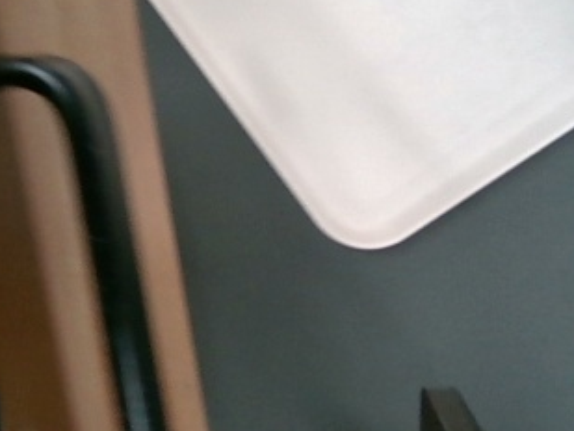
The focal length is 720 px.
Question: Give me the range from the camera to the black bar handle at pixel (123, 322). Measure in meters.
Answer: 0.151 m

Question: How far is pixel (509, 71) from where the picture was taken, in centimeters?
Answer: 37.1 cm

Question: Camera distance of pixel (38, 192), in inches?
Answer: 7.7 in

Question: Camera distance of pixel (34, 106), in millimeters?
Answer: 200 mm

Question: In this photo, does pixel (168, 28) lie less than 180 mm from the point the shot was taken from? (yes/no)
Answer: No

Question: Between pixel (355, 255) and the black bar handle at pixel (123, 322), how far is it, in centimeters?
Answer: 27.8 cm

